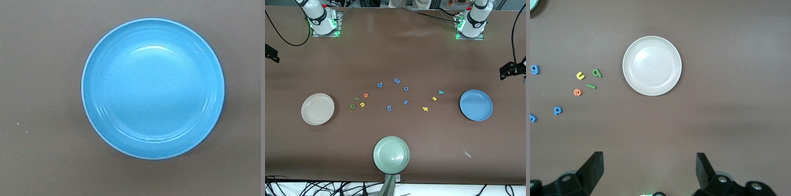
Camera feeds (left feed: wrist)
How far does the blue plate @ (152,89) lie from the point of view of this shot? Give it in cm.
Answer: 55.6
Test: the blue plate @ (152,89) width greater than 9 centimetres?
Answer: yes
